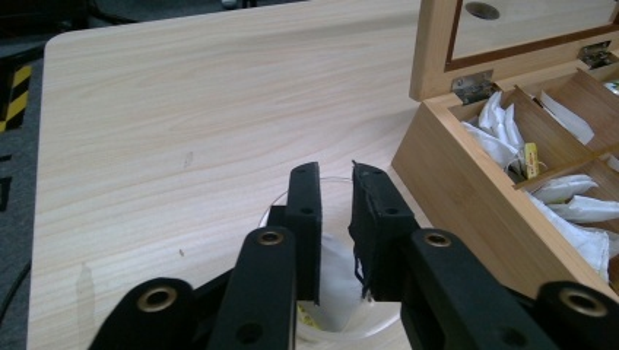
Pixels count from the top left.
sensor-to-tea box @ (467, 166) distance: 19.8 centimeters
farther from lens, the surface at (444, 280) or the surface at (177, 175): the surface at (177, 175)
nearer of the surface at (444, 200) and the surface at (294, 44): the surface at (444, 200)
range to the surface at (405, 196): 26.2 centimeters
sensor-to-surface at (267, 178) distance: 26.2 centimeters
the surface at (294, 44)–the tea box @ (467, 166) distance: 25.9 centimeters
